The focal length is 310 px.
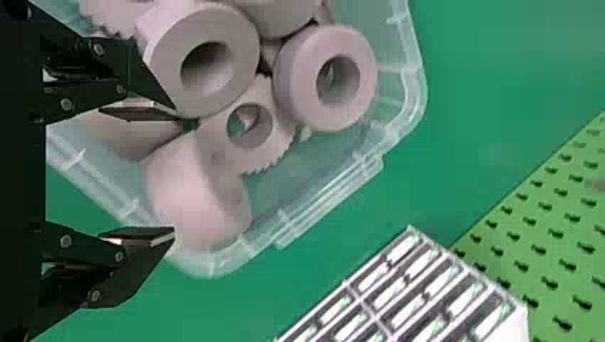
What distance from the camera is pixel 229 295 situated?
0.465m

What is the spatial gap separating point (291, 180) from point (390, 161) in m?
0.243

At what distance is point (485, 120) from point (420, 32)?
0.816ft

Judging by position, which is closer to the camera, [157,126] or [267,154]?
[157,126]

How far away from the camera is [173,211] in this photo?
0.744 feet

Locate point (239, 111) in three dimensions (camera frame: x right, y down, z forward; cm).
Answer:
(-7.6, -7.3, 36.0)

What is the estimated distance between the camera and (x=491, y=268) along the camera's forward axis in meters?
0.614

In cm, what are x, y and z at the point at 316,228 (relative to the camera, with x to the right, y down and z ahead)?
(1.9, 8.8, 49.4)

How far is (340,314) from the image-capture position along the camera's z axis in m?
0.523

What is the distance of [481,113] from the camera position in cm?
57.0

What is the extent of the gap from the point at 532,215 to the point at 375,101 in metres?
0.540

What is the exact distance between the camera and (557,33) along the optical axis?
1.897ft

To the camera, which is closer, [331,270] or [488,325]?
[488,325]

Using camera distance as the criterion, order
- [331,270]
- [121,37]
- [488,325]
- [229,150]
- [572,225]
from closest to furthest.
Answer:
[121,37] → [229,150] → [488,325] → [331,270] → [572,225]

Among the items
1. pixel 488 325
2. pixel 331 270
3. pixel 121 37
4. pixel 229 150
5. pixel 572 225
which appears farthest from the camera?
pixel 572 225

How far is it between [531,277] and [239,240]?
0.578 meters

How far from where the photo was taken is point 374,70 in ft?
1.000

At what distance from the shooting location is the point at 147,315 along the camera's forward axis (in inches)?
16.33

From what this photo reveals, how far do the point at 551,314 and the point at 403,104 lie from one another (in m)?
0.489

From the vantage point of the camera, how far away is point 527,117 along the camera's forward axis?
0.637 metres

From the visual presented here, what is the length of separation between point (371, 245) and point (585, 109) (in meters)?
0.637

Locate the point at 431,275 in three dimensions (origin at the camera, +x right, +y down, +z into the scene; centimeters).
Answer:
(20.7, 16.6, 49.8)

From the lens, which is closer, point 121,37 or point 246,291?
point 121,37
